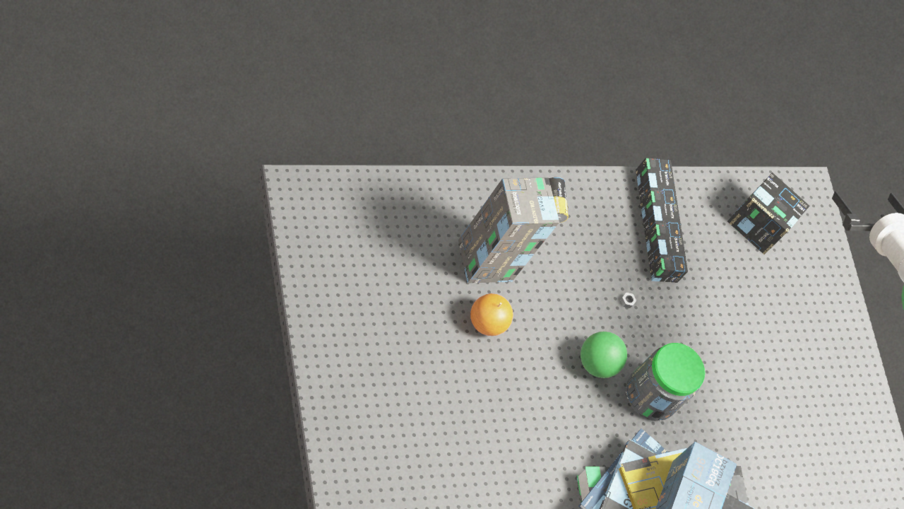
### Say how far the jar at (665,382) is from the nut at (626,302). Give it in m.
0.19 m.

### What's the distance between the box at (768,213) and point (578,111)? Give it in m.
1.27 m.

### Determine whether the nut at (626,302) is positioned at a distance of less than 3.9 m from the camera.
Yes.

